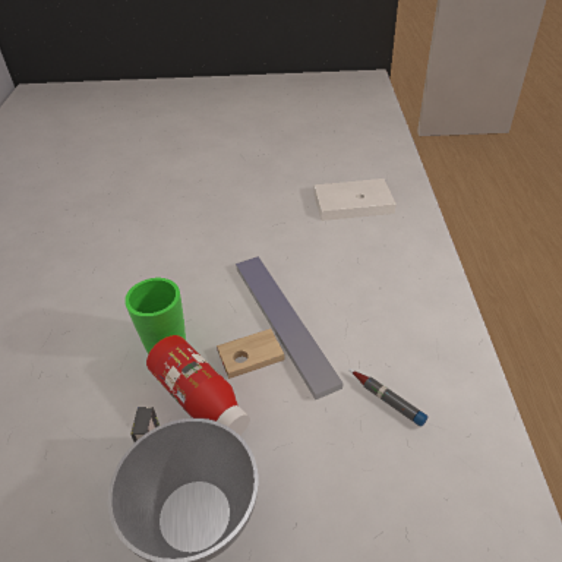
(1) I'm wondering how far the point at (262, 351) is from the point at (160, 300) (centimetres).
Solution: roughly 12.2 cm
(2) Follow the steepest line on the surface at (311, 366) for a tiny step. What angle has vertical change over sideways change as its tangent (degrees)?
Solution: roughly 1 degree
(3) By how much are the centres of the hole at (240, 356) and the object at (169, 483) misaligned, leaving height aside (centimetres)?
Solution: roughly 16.3 cm
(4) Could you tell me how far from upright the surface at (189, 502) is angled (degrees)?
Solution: roughly 90 degrees
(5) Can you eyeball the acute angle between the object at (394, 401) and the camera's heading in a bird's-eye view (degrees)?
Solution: roughly 44 degrees
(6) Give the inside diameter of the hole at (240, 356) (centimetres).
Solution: roughly 1.6 cm
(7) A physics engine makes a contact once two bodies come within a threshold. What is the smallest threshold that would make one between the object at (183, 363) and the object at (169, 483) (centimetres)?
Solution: roughly 1.5 cm
